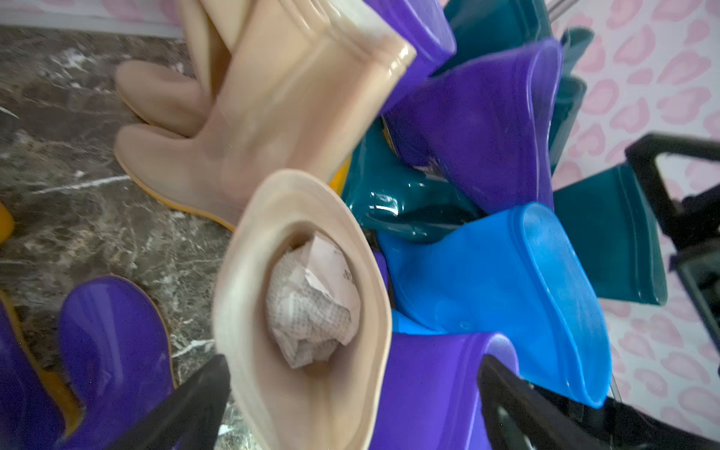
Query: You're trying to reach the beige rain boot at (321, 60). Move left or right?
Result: Left.
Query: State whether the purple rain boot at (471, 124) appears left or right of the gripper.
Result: Right.
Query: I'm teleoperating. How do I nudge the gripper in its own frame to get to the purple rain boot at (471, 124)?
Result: Right 120 millimeters, up 58 millimeters and forward 206 millimeters.
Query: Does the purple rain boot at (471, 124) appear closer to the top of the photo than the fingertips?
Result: Yes.
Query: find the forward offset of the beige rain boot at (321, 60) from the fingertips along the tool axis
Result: ~180 millimeters.
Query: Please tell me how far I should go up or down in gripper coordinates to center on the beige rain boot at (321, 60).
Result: Up 108 millimeters.
